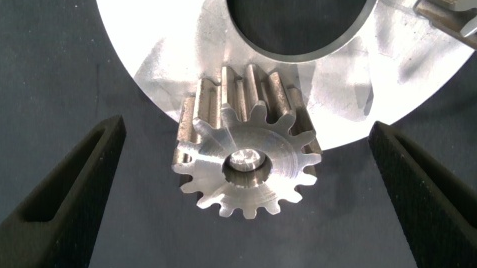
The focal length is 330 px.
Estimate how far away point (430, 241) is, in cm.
8.8
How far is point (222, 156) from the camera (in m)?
0.106
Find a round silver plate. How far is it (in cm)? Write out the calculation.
Position in the image: (368, 77)
Edge pixels: (117, 54), (470, 54)
Size in the image = 470 - 117 = 353 px
True size ≈ 13.3 cm
Depth = focal length × true size / size in the image = 330 × 13.3 / 353 = 12.4 cm
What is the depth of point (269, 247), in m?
0.197
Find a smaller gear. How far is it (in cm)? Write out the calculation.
Position in the image: (246, 153)
Edge pixels: (178, 131), (319, 153)
Size in the image = √((319 - 178)² + (153 - 131)²) = 143 px
True size ≈ 4.7 cm
Depth = focal length × true size / size in the image = 330 × 4.7 / 143 = 10.8 cm
